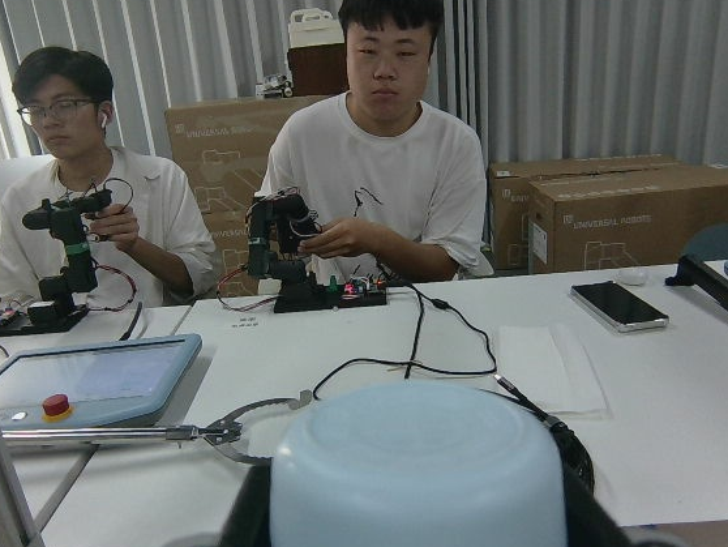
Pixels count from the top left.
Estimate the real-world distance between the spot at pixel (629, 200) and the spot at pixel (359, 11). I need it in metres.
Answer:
1.79 m
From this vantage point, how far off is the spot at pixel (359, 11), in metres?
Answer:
1.12 m
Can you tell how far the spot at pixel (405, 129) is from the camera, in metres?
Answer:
1.35 m
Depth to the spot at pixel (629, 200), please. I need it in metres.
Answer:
2.51 m
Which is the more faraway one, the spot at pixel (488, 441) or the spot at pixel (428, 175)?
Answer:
the spot at pixel (428, 175)
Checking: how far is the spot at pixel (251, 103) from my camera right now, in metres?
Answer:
2.68 m
